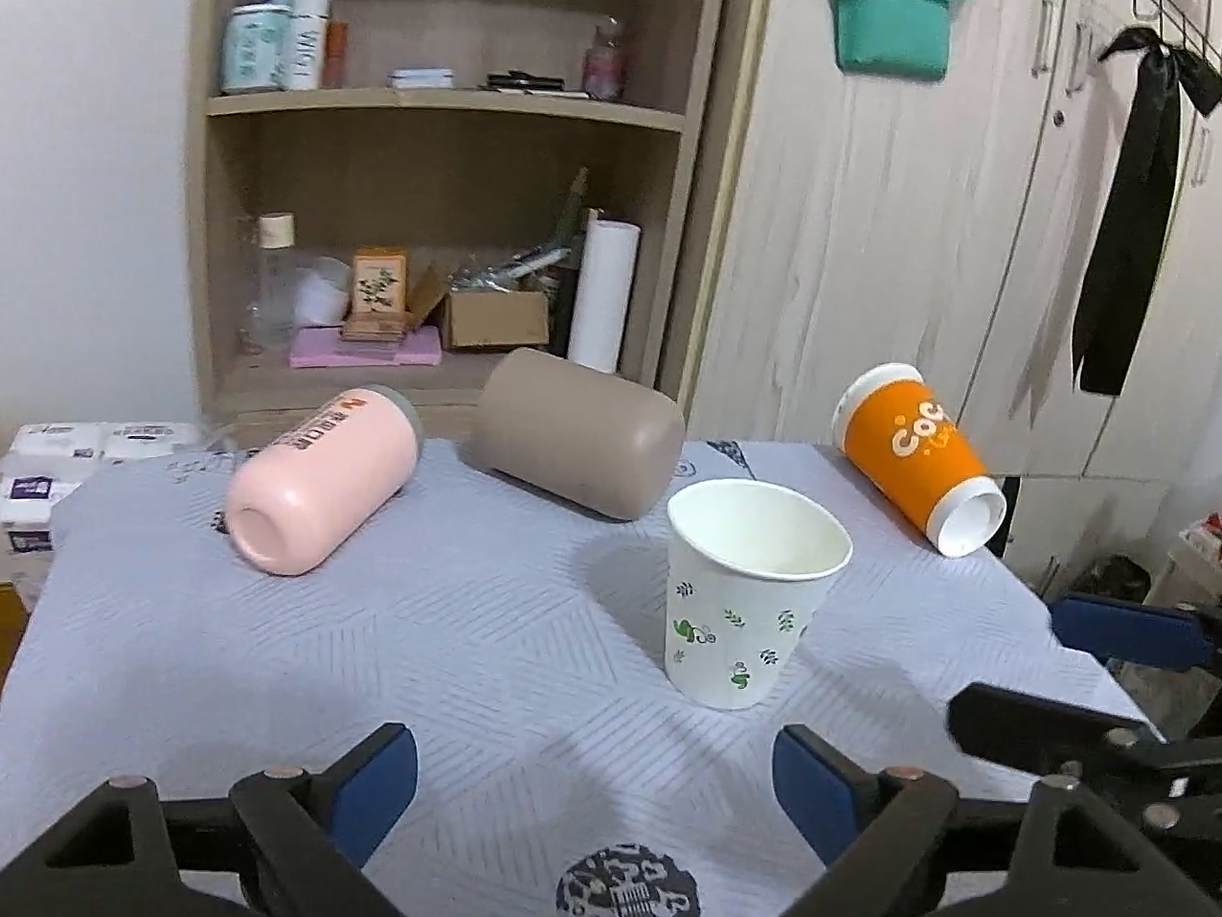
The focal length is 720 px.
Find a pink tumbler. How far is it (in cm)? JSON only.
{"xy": [299, 497], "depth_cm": 30.5}
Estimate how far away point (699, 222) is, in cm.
65.5
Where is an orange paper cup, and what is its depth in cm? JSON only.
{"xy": [894, 428], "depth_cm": 46.4}
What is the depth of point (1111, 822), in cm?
7.0
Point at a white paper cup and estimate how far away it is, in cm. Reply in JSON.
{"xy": [746, 602], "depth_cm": 26.4}
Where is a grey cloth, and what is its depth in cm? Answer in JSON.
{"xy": [495, 619], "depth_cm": 33.0}
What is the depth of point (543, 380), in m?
0.391
